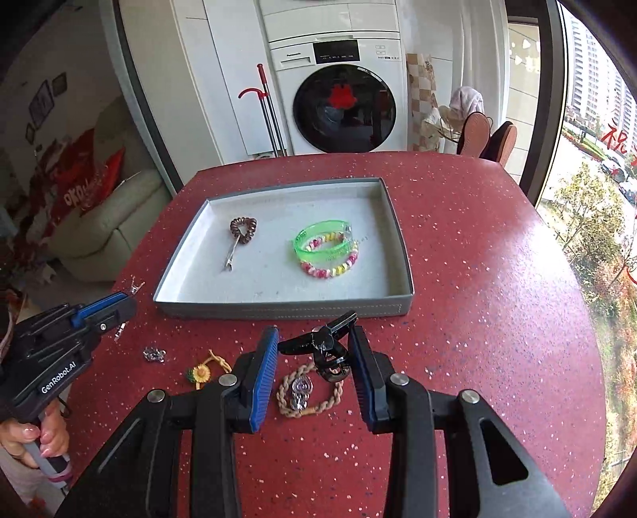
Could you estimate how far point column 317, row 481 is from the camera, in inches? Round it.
6 inches
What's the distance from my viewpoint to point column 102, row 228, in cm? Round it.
73 centimeters
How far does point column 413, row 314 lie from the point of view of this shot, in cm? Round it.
23 centimeters
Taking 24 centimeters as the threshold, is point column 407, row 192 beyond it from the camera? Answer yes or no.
yes
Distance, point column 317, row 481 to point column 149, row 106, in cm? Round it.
129 centimeters
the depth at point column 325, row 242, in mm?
309 millimeters
